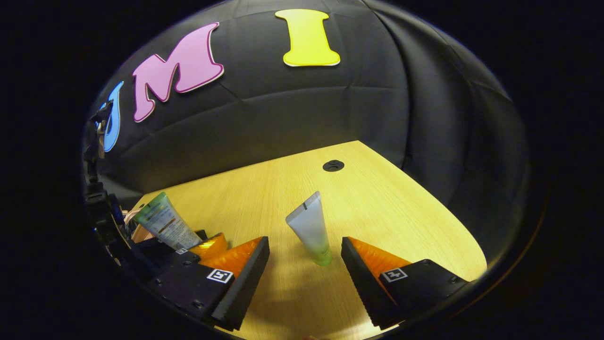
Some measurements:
So how far away from us is the wooden table at (x=401, y=212) in this picture?
About 203 mm
Where in the image do you see a green cap, and how far from the camera (in mm)?
(x=323, y=258), 147 mm
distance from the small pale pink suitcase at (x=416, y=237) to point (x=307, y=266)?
I can't find the small pale pink suitcase in this picture.
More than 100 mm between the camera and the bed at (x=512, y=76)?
I can't tell, because I don't see any bed.
Work out how far point (x=267, y=120) is from the camera's viewpoint.
About 392 mm
is point (x=424, y=191) closer than 500 mm to the camera
Yes
